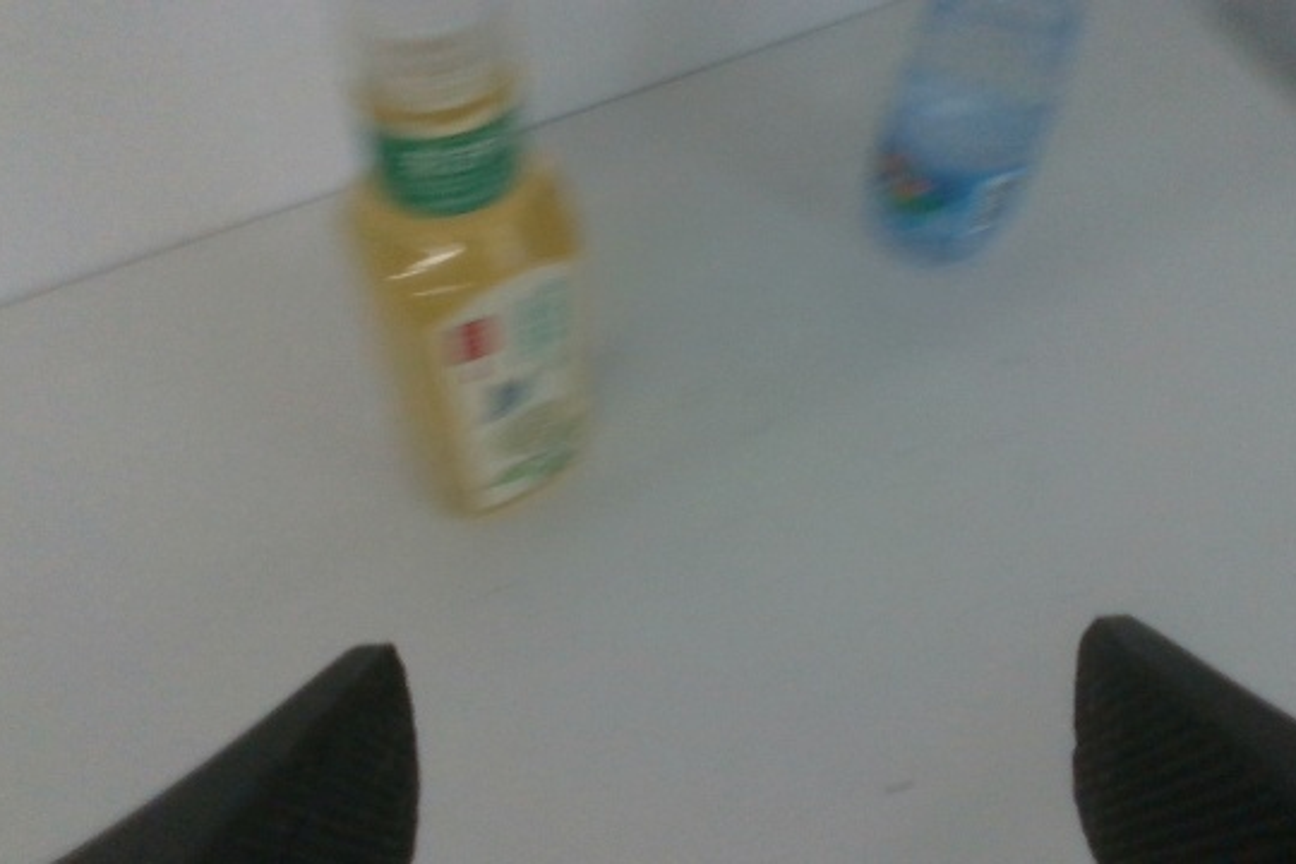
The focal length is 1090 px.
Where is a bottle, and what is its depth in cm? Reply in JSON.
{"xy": [462, 207], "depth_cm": 29.6}
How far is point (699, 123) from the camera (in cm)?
54.7
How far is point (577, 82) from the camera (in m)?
0.536
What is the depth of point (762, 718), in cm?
37.9
